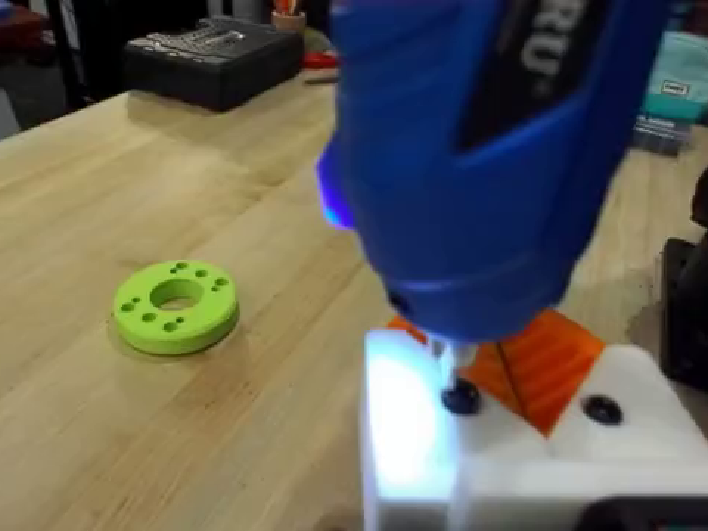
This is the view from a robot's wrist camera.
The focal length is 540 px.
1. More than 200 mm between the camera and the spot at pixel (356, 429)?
yes
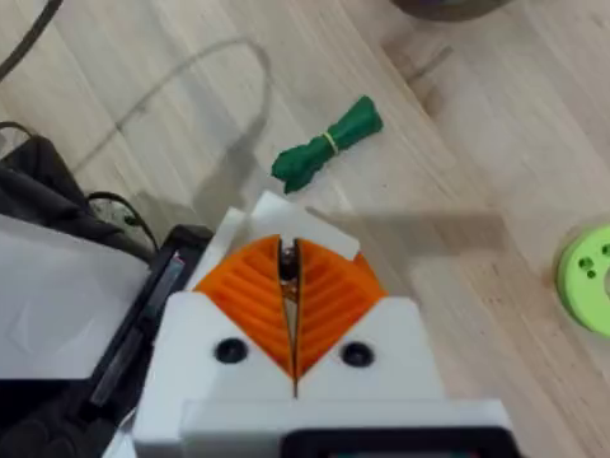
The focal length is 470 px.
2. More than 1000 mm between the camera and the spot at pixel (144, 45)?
no
